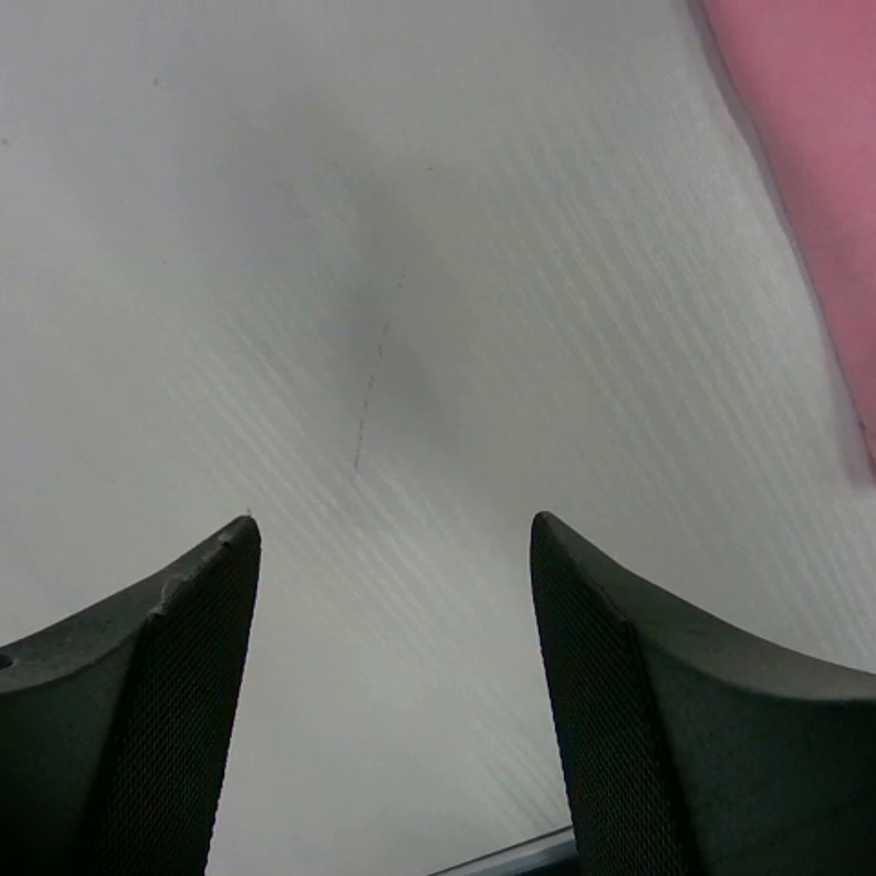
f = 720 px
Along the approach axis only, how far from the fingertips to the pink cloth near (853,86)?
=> 0.073 meters
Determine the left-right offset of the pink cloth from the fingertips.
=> 0.099 meters to the right
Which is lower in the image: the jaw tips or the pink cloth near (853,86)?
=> the jaw tips
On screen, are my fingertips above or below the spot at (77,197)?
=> below
